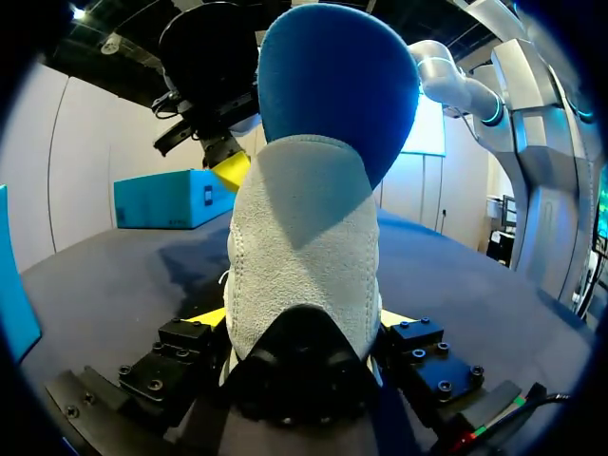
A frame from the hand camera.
The picture puts pixel (367, 298) at a depth of 8 cm.
Seen from the camera, of pixel (322, 321) and pixel (464, 232) the further one is pixel (464, 232).
In this image, the depth of pixel (283, 239) is roughly 7 cm.
The camera sees pixel (424, 119) at a depth of 126 cm.
Pixel (367, 298) and pixel (434, 216) sit about 258 cm from each other.
